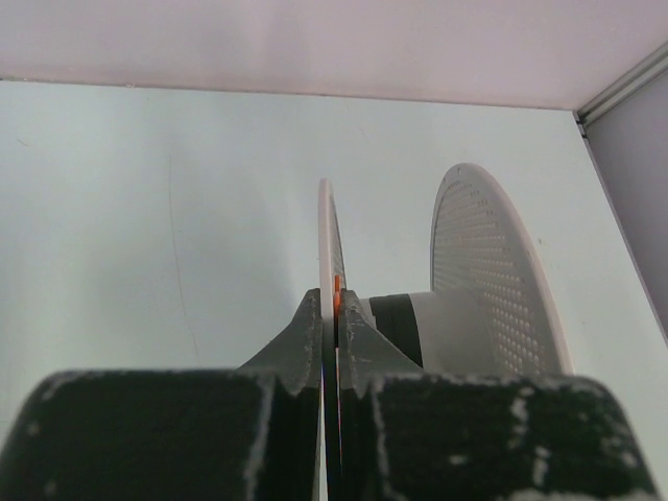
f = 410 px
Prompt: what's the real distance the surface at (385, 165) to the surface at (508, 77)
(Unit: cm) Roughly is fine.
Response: 26

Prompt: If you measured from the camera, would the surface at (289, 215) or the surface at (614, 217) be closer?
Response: surface at (289, 215)

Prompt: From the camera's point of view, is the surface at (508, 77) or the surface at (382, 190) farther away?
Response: surface at (508, 77)

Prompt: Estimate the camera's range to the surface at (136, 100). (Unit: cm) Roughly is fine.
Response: 48

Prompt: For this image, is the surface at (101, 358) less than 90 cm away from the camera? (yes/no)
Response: Yes

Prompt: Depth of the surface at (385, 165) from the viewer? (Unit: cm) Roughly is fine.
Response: 56

